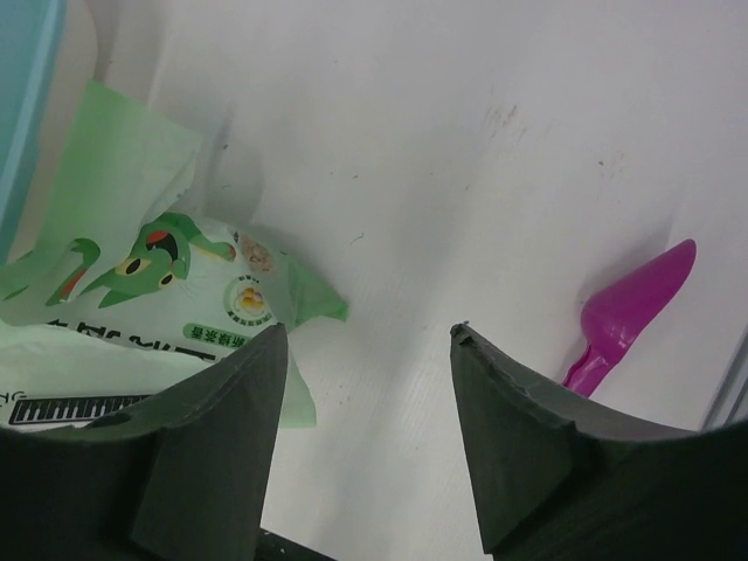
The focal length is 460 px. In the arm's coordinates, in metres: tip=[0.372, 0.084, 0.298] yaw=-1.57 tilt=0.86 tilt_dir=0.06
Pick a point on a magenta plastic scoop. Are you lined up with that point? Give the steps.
Magenta plastic scoop: at (616, 314)
Spot straight below the gripper: (389, 290)
Error right in the picture ≈ 0.191 m
Error up in the picture ≈ -0.017 m
Picture right, in the arm's axes = (cos(yaw), sin(yaw)) = (cos(-1.57), sin(-1.57)) = (0.001, -1.000)
Picture up, in the arm's axes = (-sin(yaw), cos(yaw)) = (1.000, 0.001)
Move = error right × picture right + error up × picture up = 0.191 × (0.001, -1.000) + (-0.017) × (1.000, 0.001) = (-0.017, -0.191) m
New position = tip + move = (0.372, 0.084) + (-0.017, -0.191) = (0.355, -0.107) m
Length of the move = √((-0.017)² + (-0.191)²) = 0.192 m
Lined up (within 0.02 m)? 0.192 ≥ 0.02, so no
